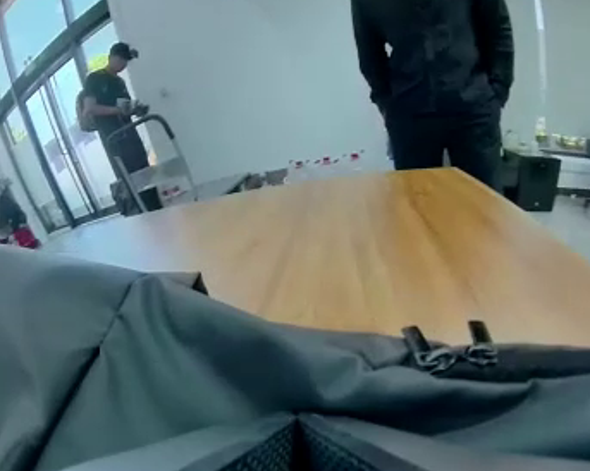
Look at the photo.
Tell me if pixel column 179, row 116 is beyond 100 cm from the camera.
Yes
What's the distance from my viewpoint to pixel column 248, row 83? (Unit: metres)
Its depth is about 2.332 m.
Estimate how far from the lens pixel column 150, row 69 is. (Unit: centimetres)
It's roughly 233.1 cm from the lens.
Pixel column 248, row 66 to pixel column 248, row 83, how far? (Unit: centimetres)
Around 16.0 cm, point to point.
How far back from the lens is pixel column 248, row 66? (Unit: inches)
The depth is 89.2 in.
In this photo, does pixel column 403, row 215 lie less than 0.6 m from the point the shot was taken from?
Yes
